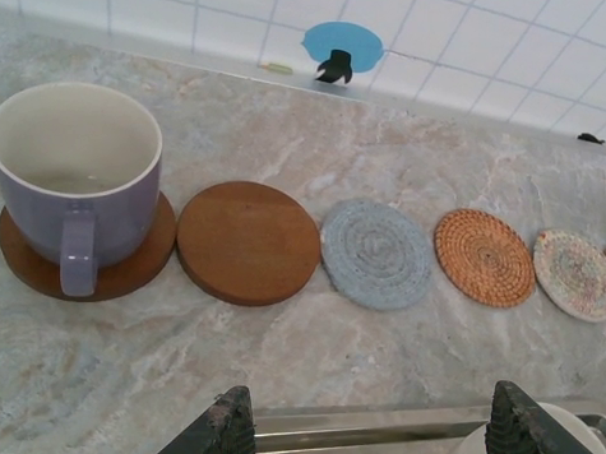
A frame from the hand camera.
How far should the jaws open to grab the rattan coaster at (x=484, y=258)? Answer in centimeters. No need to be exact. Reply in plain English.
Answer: Edge to edge, the rattan coaster at (x=484, y=258) spans 11 cm.
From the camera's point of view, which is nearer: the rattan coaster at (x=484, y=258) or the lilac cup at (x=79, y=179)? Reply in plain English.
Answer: For the rattan coaster at (x=484, y=258) versus the lilac cup at (x=79, y=179), closer to the camera is the lilac cup.
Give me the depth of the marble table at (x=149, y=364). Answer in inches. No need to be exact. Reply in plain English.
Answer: From where the picture was taken, the marble table at (x=149, y=364) is about 12 in away.
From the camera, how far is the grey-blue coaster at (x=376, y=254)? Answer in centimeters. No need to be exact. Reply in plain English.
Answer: The grey-blue coaster at (x=376, y=254) is at a depth of 43 cm.
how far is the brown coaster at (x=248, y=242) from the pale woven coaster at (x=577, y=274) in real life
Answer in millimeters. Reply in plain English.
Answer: distance from the pale woven coaster at (x=577, y=274) to the brown coaster at (x=248, y=242) is roughly 329 mm
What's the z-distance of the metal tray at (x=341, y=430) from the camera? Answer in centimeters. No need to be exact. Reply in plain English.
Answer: The camera is separated from the metal tray at (x=341, y=430) by 33 cm.
